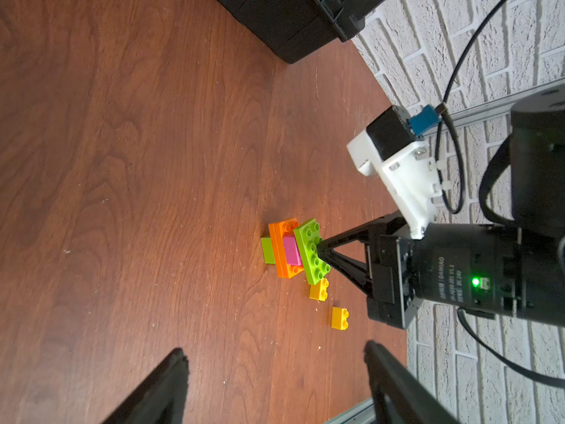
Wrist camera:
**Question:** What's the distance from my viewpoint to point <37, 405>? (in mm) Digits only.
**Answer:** 156

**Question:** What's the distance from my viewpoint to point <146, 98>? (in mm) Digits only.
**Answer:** 225

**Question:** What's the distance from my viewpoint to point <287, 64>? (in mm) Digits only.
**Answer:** 382

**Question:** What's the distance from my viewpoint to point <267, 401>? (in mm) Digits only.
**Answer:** 290

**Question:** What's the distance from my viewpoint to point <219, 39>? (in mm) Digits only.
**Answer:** 291

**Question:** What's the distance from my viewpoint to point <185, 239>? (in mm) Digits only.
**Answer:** 238

